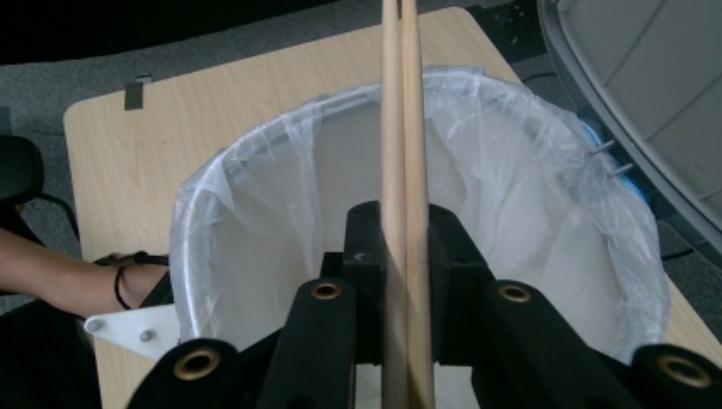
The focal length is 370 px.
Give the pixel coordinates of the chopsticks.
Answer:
(401, 128)

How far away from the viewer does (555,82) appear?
4.833 feet

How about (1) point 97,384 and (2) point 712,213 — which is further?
(1) point 97,384

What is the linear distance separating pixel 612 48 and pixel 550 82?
152.7 cm

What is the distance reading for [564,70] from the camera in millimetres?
193

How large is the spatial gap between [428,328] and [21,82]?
1.717 m

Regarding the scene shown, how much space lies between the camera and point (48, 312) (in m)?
0.465

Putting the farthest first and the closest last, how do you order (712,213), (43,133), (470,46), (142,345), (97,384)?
(43,133) → (470,46) → (97,384) → (142,345) → (712,213)

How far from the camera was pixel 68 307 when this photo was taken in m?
0.297

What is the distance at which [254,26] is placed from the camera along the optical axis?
4.360ft

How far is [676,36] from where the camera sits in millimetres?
133

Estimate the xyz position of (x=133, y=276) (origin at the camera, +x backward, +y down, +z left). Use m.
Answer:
(-0.299, 0.059, 0.185)

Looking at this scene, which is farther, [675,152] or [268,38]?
[268,38]

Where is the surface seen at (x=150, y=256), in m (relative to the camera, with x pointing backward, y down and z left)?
(-0.260, 0.037, 0.148)

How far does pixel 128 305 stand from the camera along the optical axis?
29.8 cm

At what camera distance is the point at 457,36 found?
56.9cm

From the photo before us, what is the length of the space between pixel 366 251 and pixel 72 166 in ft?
1.625

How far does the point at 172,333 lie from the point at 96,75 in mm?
1418
